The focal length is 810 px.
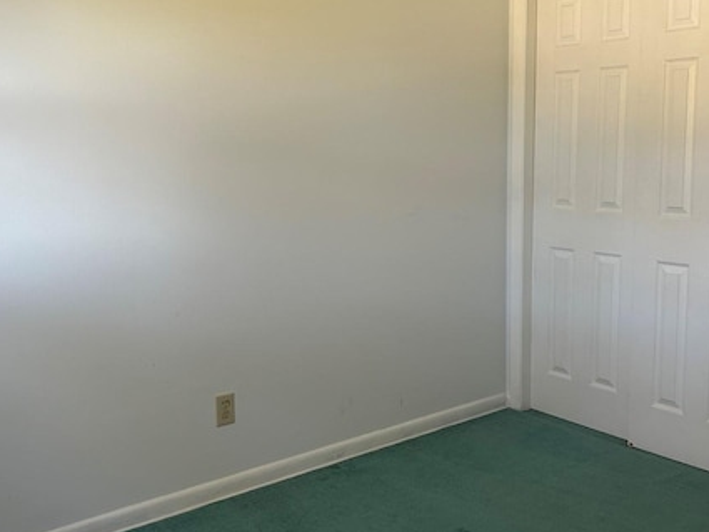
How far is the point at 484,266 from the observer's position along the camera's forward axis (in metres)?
3.61

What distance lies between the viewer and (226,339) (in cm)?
290

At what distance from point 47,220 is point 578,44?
7.14ft

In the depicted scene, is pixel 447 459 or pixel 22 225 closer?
pixel 22 225

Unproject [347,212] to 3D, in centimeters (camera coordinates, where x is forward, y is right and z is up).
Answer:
(314, -2, 21)

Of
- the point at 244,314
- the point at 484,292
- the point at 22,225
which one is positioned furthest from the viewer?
the point at 484,292

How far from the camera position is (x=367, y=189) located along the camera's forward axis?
3.19m

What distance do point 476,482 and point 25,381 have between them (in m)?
1.56

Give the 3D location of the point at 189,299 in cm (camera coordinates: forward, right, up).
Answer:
(279, -55, -11)

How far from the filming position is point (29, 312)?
8.19 feet

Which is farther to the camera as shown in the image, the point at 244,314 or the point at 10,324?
the point at 244,314

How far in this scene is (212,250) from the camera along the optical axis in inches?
111

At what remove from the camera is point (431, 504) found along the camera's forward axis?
110 inches

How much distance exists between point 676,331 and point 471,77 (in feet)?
4.43

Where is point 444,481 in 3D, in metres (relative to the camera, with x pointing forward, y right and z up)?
(2.99, 0.33, -0.80)

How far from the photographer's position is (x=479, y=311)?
11.9 ft

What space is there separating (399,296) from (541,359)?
81cm

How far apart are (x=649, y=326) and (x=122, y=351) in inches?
78.2

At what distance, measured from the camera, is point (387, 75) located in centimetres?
319

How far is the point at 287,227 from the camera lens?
2998mm

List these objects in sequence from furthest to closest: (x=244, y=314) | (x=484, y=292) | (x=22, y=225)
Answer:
(x=484, y=292), (x=244, y=314), (x=22, y=225)

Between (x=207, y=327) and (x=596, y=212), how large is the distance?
1655 mm
